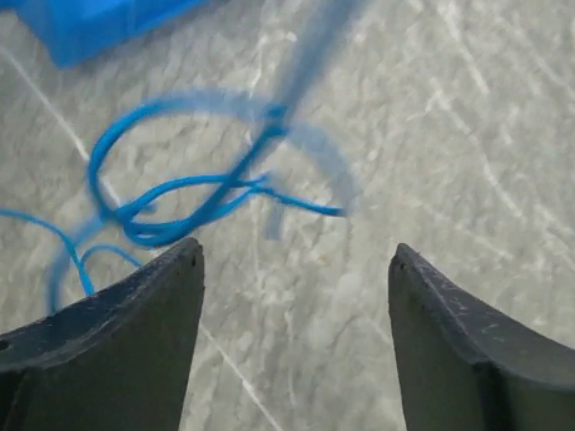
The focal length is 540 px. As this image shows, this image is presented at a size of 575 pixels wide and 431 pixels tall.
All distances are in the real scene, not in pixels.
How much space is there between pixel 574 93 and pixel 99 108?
1.218ft

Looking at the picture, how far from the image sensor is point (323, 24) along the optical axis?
369mm

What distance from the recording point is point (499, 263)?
13.51 inches

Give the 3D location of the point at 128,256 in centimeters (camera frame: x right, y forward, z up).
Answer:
(-7.7, 27.0, -2.0)

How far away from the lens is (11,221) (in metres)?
0.259

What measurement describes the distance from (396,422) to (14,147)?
0.780 ft

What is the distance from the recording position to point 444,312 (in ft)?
0.306

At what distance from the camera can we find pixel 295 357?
27.9cm

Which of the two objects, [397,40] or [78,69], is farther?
[397,40]

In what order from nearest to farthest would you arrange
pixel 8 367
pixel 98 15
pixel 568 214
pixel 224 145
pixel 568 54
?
pixel 8 367, pixel 98 15, pixel 224 145, pixel 568 214, pixel 568 54

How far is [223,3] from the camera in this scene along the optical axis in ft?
1.138

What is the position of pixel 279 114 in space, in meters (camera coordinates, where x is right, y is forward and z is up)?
(-0.004, 0.330, 0.062)

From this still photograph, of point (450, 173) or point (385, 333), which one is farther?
point (450, 173)

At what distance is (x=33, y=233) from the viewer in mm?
260

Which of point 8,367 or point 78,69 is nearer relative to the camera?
point 8,367

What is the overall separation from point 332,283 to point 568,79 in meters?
0.296

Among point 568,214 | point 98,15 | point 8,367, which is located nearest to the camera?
point 8,367

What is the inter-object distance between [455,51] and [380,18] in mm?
65

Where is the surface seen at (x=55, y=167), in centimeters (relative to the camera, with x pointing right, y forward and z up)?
(-11.5, 27.5, 2.4)

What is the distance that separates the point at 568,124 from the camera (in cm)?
41.6

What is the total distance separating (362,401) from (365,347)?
1.08 inches

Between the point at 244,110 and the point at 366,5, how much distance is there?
0.468 ft

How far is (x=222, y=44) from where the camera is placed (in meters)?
0.335
